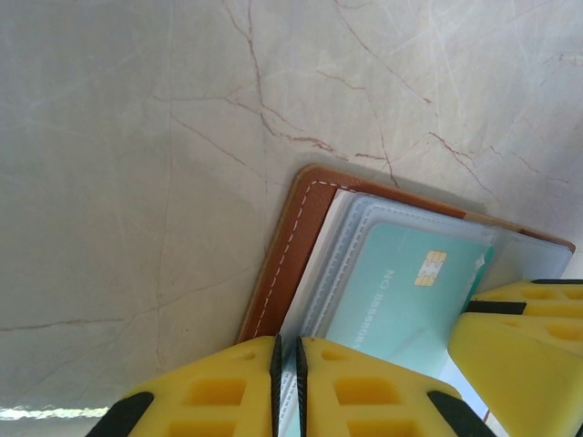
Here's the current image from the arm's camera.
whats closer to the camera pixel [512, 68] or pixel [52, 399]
Pixel [52, 399]
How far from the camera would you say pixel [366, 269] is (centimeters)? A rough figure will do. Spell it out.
Nine centimetres
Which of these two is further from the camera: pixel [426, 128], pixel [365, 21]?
Pixel [426, 128]
